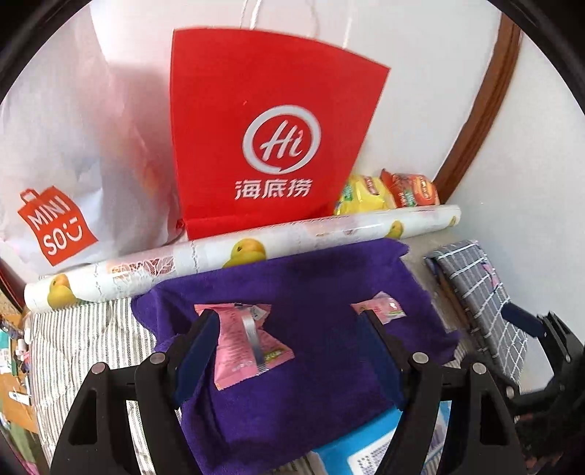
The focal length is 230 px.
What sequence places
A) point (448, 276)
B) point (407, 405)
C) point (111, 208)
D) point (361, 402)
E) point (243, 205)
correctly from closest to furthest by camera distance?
point (407, 405)
point (111, 208)
point (361, 402)
point (243, 205)
point (448, 276)

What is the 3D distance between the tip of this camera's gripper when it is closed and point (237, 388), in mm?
130

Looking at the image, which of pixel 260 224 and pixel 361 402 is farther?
pixel 260 224

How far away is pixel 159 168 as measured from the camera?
0.24 meters

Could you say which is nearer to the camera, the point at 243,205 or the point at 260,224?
the point at 243,205

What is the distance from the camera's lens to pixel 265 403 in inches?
7.44

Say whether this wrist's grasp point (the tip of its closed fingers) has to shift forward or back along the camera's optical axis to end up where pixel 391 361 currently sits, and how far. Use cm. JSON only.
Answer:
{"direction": "back", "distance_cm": 5.9}

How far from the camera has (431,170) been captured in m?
0.54

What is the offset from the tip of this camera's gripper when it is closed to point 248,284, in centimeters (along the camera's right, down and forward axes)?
(-4.6, 0.1, 12.8)

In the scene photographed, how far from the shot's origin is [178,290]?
220 millimetres

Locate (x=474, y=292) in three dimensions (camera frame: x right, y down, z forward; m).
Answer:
(0.340, 0.070, 0.303)

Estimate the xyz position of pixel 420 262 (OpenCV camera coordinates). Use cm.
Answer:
(25.2, 1.8, 37.7)

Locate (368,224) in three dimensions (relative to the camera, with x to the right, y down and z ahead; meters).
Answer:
(0.119, -0.044, 0.317)

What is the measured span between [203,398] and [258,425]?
6.0 cm

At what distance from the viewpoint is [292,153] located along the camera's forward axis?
0.763ft

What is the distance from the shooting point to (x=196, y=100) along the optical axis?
149mm

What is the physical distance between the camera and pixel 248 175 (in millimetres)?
240

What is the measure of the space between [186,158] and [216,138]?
1.45 inches

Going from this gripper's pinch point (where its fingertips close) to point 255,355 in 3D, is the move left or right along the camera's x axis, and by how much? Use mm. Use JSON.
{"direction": "left", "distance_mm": 29}

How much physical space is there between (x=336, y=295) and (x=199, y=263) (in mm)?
177

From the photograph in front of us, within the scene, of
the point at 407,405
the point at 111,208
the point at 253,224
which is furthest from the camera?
the point at 253,224

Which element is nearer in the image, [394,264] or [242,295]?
[242,295]

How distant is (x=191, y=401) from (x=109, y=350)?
0.13 meters

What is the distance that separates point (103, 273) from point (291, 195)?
0.25 m

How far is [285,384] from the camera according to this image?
20.6cm

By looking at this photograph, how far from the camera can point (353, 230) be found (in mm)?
304

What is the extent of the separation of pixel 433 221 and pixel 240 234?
0.39 meters
